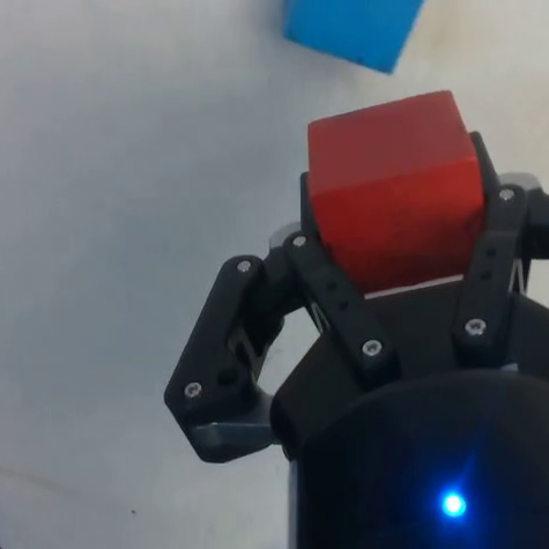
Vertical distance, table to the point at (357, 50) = 5.9 centimeters.
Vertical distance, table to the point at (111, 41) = 0.0 centimeters.
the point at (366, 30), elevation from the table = 6.1 centimeters.
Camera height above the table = 34.0 centimeters.
